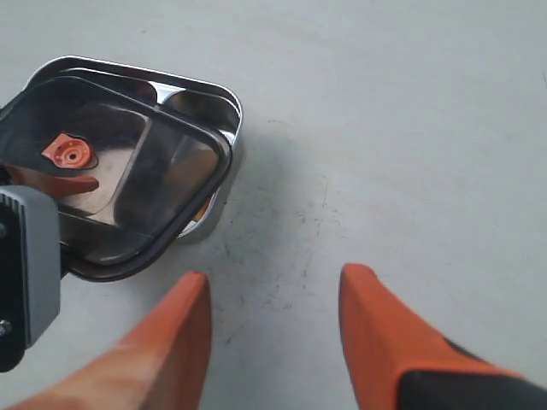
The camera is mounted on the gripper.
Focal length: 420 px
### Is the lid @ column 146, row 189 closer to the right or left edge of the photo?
Left

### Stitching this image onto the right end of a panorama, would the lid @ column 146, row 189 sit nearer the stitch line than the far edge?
Yes

